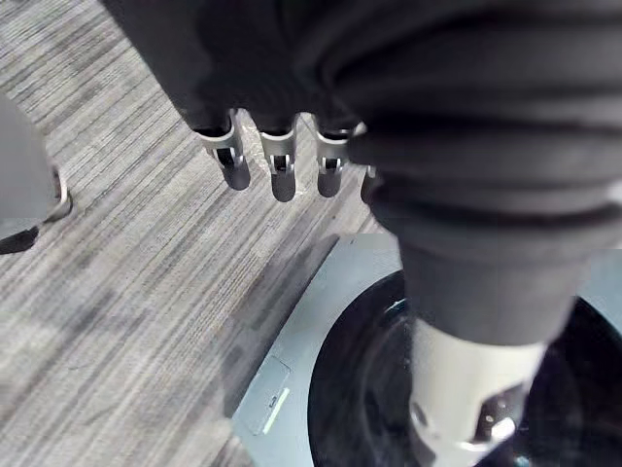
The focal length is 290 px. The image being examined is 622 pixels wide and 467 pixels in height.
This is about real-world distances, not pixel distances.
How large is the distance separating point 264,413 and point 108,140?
576mm

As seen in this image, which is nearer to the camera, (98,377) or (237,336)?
(98,377)

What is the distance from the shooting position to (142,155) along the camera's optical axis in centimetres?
51.7

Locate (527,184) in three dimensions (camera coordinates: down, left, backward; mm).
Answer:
(-9, -34, -47)

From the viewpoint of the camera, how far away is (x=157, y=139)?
52.9 centimetres

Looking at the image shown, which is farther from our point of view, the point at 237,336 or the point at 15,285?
the point at 237,336

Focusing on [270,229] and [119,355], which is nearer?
[119,355]

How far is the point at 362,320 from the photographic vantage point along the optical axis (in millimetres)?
522

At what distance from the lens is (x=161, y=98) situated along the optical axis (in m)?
0.526

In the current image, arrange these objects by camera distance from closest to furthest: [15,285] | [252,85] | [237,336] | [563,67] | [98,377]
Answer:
1. [563,67]
2. [252,85]
3. [15,285]
4. [98,377]
5. [237,336]

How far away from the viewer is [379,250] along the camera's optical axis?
25.27 inches

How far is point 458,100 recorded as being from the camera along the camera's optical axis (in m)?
0.047

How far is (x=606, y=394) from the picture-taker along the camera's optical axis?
11.94 inches

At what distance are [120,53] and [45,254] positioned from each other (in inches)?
13.69

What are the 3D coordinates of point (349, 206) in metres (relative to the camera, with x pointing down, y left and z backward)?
(-0.101, -0.090, -0.823)

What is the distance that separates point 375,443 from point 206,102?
1.548ft

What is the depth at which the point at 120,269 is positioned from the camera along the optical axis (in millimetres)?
512

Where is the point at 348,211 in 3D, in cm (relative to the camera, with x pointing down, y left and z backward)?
(-8.7, -8.7, -82.2)

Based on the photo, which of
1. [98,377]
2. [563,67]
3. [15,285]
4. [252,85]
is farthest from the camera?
[98,377]

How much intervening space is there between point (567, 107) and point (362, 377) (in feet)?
1.624

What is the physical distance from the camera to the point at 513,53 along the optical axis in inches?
1.65

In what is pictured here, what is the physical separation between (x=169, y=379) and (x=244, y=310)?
0.190 m

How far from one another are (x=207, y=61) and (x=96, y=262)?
54.6 cm
